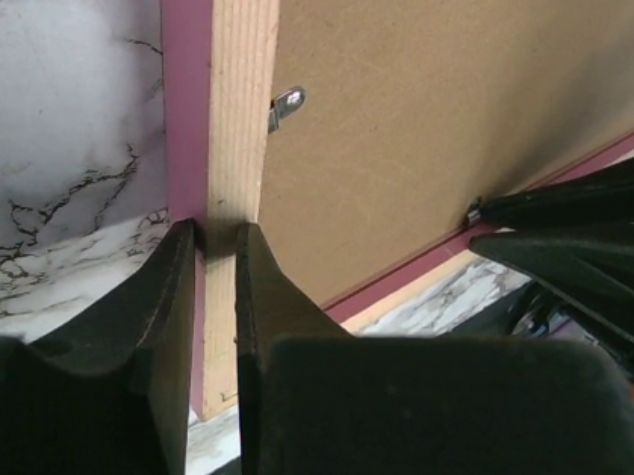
Please say if the small metal clip at x=291, y=100 is on the left or right of the tool.
[1] right
[2] left
=> 1
For this image, determine the depth of the small metal clip at x=291, y=100.
[1] 0.31 metres
[2] 0.07 metres
[3] 0.15 metres
[4] 0.04 metres
=> 3
